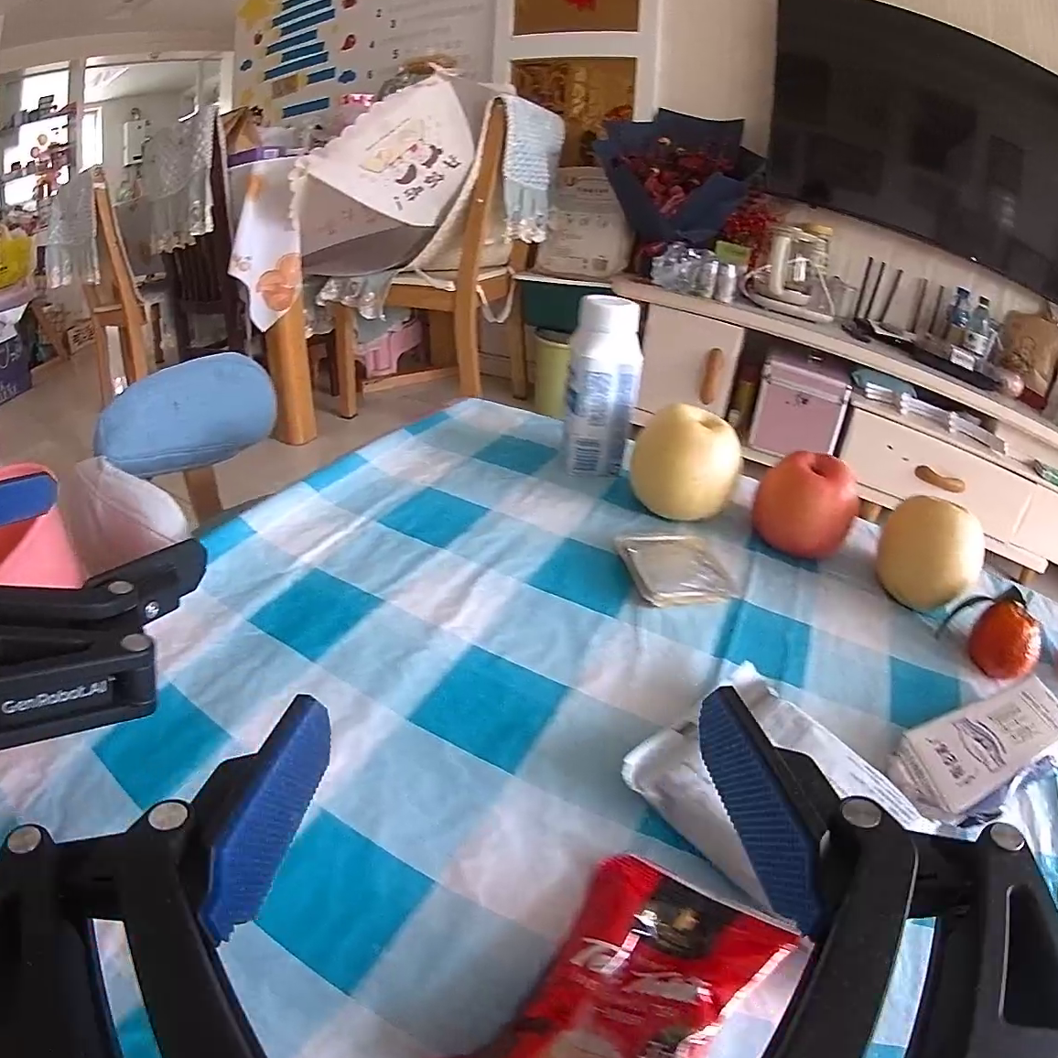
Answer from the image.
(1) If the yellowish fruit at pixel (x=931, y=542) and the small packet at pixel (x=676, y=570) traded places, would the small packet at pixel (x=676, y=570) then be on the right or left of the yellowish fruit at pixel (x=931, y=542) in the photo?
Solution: right
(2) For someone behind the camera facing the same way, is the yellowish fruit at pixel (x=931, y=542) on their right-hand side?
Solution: yes
